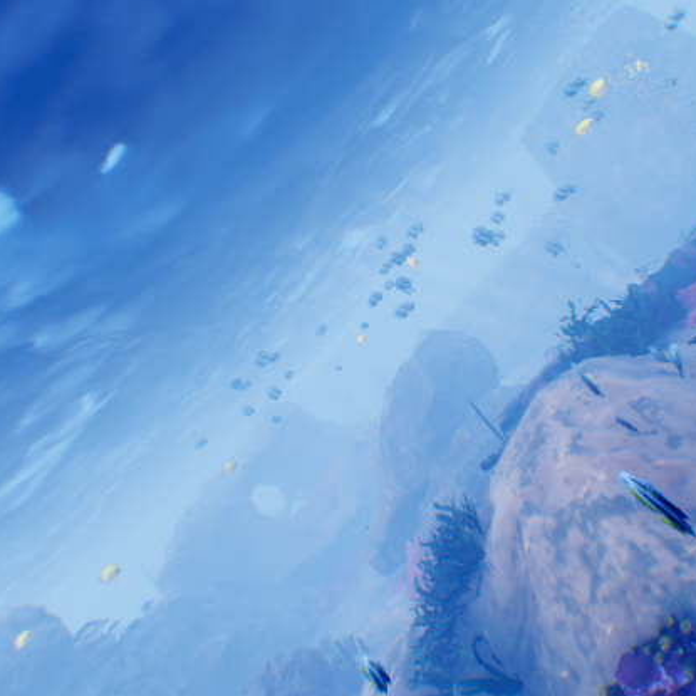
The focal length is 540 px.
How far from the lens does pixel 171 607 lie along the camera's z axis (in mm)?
22508

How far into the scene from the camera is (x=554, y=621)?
7.57 metres

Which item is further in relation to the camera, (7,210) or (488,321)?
(488,321)

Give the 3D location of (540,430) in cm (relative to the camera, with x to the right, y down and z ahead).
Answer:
(324, 135, 896)

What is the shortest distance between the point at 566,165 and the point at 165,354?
2561 cm

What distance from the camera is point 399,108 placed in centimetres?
1952

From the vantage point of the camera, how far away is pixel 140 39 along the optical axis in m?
8.51

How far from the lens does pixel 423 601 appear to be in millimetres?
11370

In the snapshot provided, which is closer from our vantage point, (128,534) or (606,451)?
(606,451)

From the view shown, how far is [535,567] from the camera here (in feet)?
26.0

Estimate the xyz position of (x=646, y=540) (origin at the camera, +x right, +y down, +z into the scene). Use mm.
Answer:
(3764, 2401, 6797)

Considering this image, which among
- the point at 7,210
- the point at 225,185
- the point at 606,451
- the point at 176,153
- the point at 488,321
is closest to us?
the point at 606,451

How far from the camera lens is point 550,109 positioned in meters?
31.1

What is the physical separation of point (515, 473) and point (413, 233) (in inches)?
430

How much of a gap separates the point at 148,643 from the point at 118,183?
17.7 m

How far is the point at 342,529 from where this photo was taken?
97.3 ft

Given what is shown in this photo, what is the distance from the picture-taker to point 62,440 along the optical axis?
21.0 m

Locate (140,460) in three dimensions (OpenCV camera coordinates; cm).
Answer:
(-1271, 677, 3419)

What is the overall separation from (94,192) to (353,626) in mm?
17655

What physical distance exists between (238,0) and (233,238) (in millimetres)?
9005

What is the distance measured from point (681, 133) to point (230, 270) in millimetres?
22753

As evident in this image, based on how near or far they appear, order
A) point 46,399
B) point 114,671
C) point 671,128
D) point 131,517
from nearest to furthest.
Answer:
point 46,399, point 114,671, point 671,128, point 131,517

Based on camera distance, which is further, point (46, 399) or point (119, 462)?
point (119, 462)
